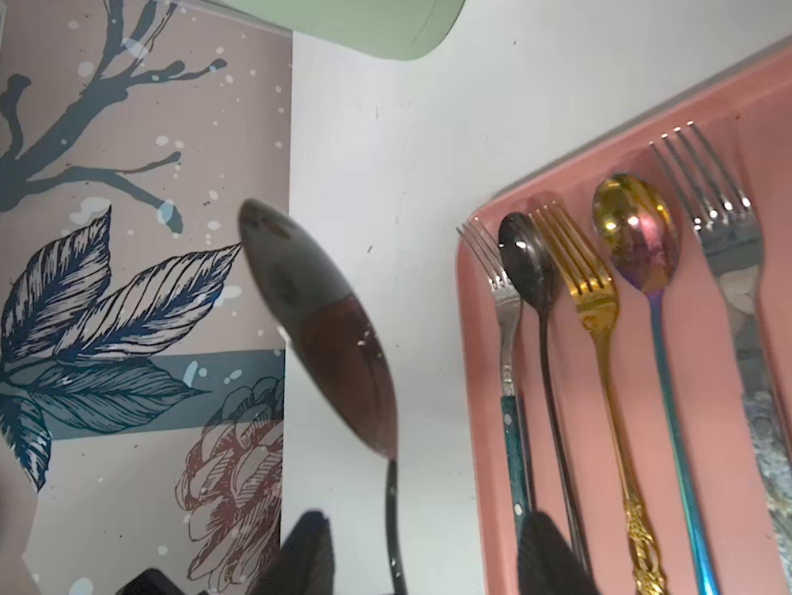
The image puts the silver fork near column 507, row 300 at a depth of 33 cm.
